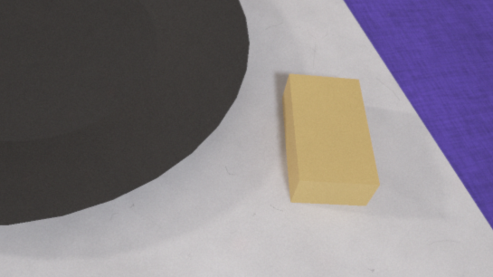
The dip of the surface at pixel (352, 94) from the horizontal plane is 0°.
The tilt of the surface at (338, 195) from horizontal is 90°.
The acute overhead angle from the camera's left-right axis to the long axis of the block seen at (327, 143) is 89°.
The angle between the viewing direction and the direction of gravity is 37°.
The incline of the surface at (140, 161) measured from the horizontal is 13°.
